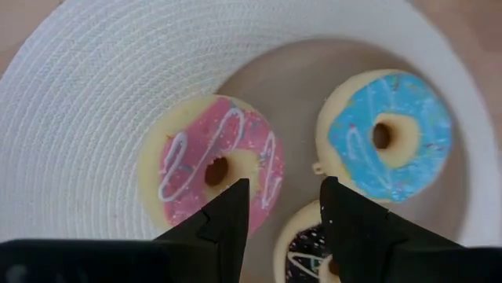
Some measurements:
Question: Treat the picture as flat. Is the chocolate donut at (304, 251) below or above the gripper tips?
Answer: In the picture, the chocolate donut at (304, 251) is below the gripper tips.

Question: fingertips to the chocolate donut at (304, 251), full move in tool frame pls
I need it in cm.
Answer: Shift 2.1 centimeters to the right, 5.8 centimeters down and 2.6 centimeters forward.

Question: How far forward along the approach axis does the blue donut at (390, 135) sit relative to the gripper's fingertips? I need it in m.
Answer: 0.061 meters or so.

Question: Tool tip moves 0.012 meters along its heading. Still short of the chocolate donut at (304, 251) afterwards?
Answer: yes

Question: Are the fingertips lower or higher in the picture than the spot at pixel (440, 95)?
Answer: The fingertips are lower in the picture.

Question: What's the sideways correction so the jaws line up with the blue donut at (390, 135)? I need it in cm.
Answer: Best guess: 7.9 centimeters to the right.

